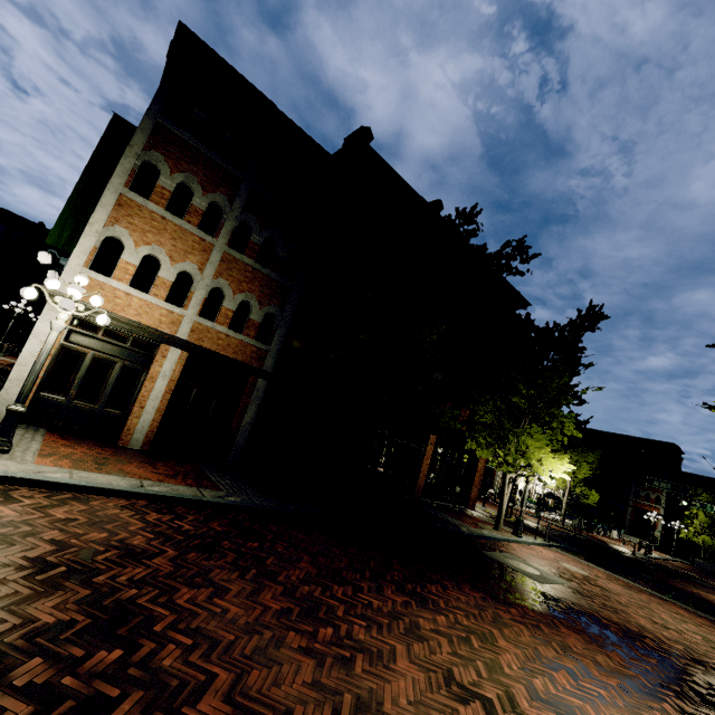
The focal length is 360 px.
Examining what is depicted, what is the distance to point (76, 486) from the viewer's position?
250 inches

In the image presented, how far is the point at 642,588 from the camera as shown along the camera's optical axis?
14859 mm

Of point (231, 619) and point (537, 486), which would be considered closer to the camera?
point (231, 619)

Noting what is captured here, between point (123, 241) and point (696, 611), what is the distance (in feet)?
77.5

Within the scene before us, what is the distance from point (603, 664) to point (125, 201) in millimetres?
15079

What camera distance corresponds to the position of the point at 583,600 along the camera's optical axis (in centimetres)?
1009

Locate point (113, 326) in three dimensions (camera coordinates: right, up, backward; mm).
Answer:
(-6817, 858, -9984)

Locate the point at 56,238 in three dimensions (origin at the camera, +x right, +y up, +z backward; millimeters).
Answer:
(-9639, 3809, -11445)

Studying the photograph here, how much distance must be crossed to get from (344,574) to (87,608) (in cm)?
410

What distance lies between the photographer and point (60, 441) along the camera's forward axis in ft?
28.4

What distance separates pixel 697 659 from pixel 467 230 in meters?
13.0

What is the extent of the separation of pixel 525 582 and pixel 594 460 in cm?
2583

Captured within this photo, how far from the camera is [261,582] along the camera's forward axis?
534cm

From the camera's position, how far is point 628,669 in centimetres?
645

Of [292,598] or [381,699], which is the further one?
[292,598]

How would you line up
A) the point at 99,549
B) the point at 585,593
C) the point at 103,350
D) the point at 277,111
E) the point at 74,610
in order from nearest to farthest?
the point at 74,610
the point at 99,549
the point at 103,350
the point at 585,593
the point at 277,111

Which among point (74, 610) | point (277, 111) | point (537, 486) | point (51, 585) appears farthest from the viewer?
point (537, 486)

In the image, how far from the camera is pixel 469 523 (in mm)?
16406

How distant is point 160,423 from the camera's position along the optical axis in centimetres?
1089

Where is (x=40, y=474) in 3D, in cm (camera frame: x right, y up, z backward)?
(-558, -206, -630)

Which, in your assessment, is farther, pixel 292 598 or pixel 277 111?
pixel 277 111

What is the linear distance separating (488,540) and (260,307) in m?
12.8

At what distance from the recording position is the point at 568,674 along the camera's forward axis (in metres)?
5.57
